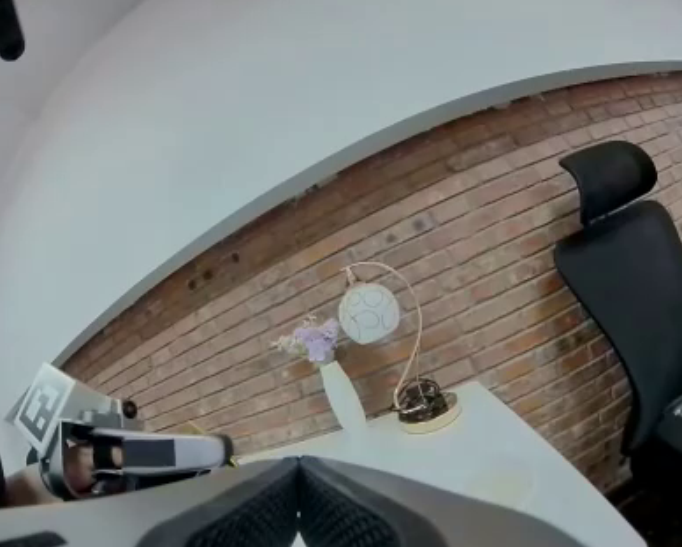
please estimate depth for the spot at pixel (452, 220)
29.3 inches
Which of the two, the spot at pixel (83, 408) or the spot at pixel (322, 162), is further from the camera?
the spot at pixel (322, 162)
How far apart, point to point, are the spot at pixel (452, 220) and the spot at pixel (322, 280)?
15.9 inches
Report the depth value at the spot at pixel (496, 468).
12.6 inches
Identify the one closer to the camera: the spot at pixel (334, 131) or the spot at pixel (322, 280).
the spot at pixel (334, 131)
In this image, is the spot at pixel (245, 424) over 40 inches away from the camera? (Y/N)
N
